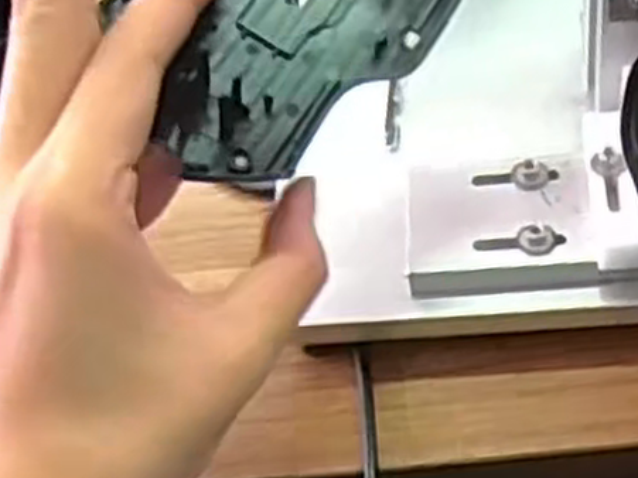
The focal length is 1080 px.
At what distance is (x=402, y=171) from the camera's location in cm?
38.9

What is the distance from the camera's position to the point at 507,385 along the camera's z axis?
34.5 cm

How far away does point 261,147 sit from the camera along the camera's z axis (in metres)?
0.29

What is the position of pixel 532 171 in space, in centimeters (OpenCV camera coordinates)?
(7.2, -2.2, 35.9)

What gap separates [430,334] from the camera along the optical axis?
367mm

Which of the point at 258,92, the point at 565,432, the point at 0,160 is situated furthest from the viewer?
the point at 565,432

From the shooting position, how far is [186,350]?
10.27 inches

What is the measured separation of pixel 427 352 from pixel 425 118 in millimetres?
96

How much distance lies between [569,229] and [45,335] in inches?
6.73

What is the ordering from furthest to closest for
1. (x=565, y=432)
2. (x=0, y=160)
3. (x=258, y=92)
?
1. (x=565, y=432)
2. (x=258, y=92)
3. (x=0, y=160)

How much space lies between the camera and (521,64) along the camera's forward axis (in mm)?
425

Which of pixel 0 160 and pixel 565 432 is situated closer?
pixel 0 160

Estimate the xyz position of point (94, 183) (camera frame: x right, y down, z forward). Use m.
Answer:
(-0.050, -0.012, 0.252)

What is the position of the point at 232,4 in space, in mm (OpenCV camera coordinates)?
(-22, -62, 301)

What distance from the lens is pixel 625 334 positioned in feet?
1.12

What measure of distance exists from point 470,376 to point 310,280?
0.09 metres

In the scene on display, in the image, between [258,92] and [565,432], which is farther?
[565,432]

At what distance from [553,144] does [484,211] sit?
48mm

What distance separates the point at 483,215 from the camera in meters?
0.35

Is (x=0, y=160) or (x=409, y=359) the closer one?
(x=0, y=160)

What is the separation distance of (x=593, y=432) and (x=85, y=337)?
16.2 cm

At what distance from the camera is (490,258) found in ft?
1.11
